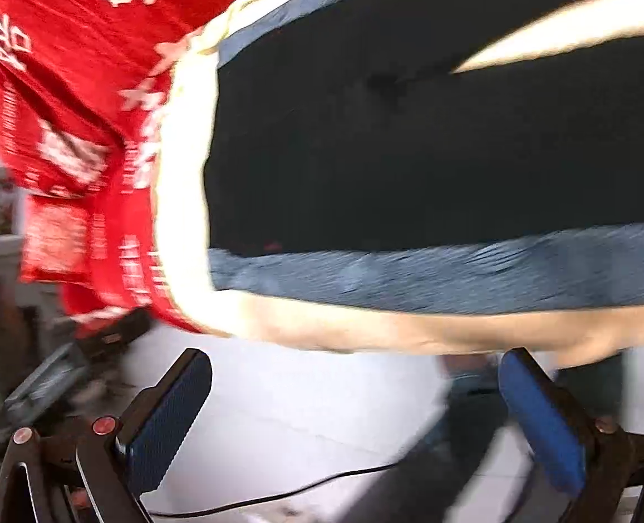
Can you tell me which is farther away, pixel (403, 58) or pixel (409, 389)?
Pixel (409, 389)
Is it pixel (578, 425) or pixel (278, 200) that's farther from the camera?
Pixel (278, 200)
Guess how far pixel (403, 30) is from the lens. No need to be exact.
9 inches
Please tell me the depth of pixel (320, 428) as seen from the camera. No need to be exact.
43 inches
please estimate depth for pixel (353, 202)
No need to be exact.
10 inches
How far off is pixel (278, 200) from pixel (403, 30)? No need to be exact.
7 inches
